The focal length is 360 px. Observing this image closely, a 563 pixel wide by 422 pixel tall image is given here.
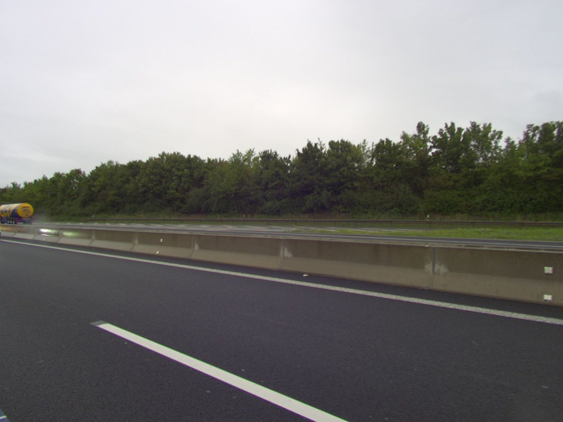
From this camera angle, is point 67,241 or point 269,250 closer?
point 269,250

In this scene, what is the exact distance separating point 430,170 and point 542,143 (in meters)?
11.4

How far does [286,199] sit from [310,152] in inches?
296

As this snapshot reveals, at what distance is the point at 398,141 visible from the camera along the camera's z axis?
4750 cm

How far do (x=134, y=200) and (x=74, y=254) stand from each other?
2327 inches

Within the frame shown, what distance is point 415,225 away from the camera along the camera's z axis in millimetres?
42753

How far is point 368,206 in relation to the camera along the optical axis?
47571 mm

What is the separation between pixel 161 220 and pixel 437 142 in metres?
42.2

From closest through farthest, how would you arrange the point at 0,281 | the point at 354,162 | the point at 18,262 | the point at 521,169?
the point at 0,281, the point at 18,262, the point at 521,169, the point at 354,162

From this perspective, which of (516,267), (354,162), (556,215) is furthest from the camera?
(354,162)

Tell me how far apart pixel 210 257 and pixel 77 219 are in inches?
3111

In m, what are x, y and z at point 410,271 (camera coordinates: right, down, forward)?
(2.47, 1.13, 7.17)

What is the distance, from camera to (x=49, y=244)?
17.5 meters

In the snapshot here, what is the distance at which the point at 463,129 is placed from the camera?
44.9 metres

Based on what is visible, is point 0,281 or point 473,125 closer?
point 0,281

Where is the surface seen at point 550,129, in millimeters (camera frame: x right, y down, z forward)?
(28744, -8562, 40913)

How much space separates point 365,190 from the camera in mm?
48116

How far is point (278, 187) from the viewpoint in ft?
178

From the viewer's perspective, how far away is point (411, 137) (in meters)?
47.9

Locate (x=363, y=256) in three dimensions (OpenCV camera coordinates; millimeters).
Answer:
(1719, 939, 7794)

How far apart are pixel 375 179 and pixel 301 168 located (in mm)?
10296

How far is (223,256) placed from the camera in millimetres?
10275

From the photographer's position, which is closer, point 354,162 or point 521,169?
point 521,169
